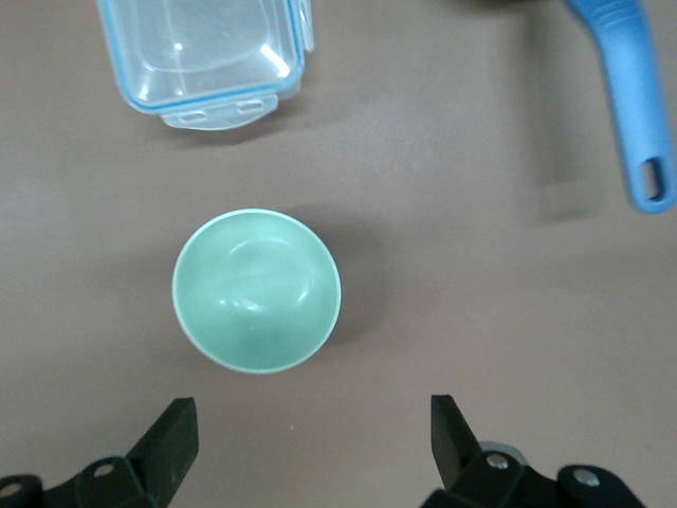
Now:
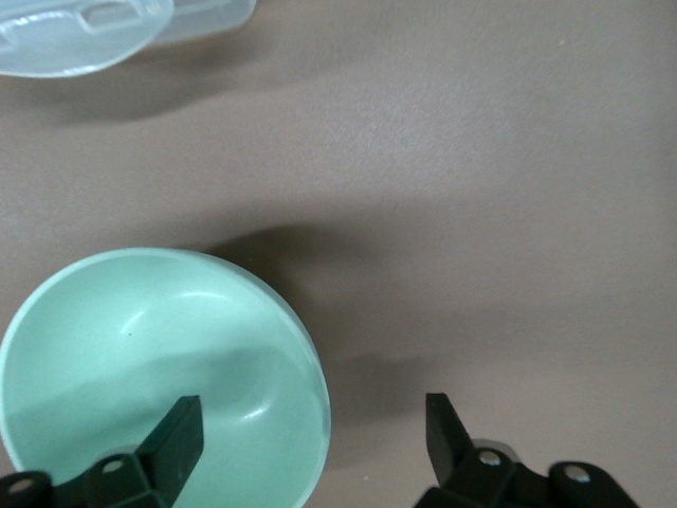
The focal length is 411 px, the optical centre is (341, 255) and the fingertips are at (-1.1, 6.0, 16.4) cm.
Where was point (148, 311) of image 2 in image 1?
[245, 244]
